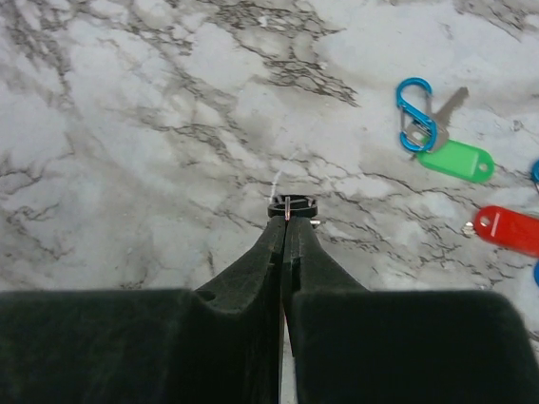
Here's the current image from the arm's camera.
(1) Can you estimate how wide the green tag actually is? Reply in plain English.
Solution: 0.022 m wide.
